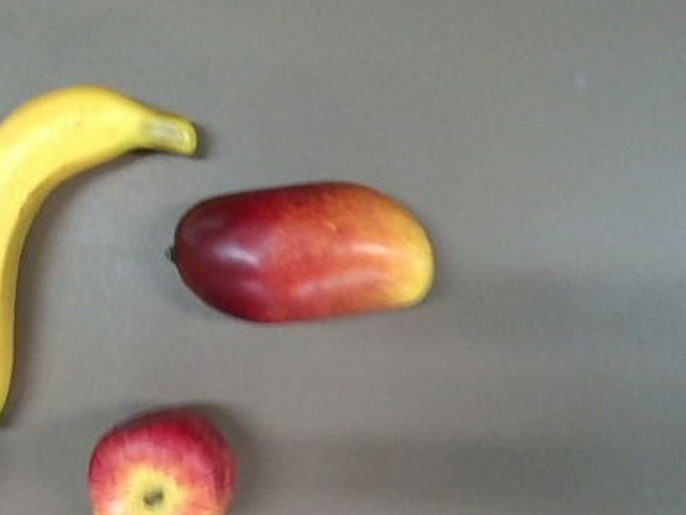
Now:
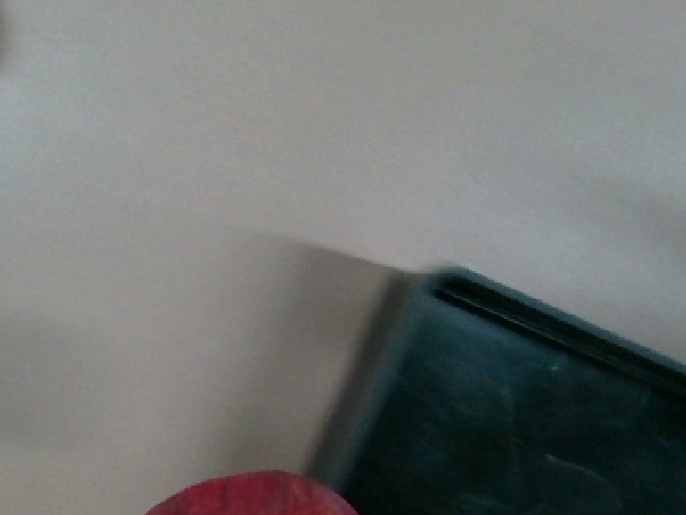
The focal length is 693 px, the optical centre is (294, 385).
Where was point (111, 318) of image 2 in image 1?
[568, 500]
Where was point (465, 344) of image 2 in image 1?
out of view
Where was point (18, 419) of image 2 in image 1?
out of view
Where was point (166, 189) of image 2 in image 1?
[609, 367]
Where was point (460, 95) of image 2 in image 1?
out of view
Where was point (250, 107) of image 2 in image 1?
[683, 271]
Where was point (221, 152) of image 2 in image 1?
[660, 319]
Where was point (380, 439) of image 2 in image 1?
out of view
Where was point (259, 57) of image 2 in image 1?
out of view
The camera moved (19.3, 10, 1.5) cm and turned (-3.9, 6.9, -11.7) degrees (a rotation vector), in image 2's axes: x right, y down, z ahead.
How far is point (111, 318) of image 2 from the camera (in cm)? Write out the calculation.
In image 1: (568, 500)
Lens distortion: small
With the camera's turn undone = (568, 500) rotated by (3.9, -6.9, 11.7) degrees = (451, 491)
Disparity in x = 451 - 111 = 340 px
Pixels from centre = 451 - 294 = 157 px
Depth = (focal length * move right - pixels from centre * move ahead) / disparity = (693 * 19.3 - 157 * 1.5) / 340 = (13374.9 - 235.5) / 340 = 13139.4 / 340 = 38.6 cm
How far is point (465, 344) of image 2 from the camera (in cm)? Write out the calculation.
In image 1: out of view, so can't triangulate
Depth by eye ≈ 39.7 cm
